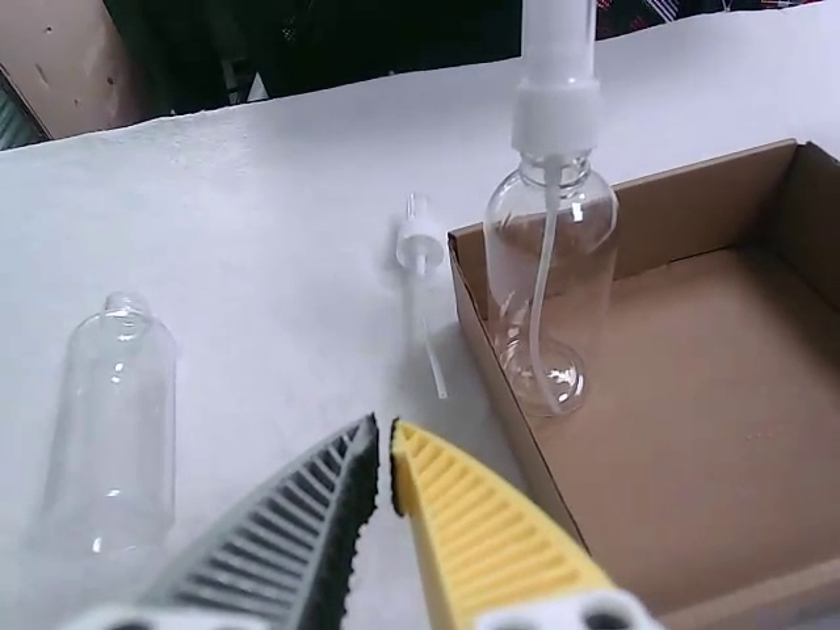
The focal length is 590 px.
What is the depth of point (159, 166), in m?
0.38
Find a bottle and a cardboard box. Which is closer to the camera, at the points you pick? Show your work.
Bottle: at (553, 213), depth ≈ 16.8 cm
Cardboard box: at (692, 473), depth ≈ 20.8 cm
Depths: 16.8 < 20.8
Closer: bottle
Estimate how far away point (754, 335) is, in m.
0.24
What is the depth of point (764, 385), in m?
0.23
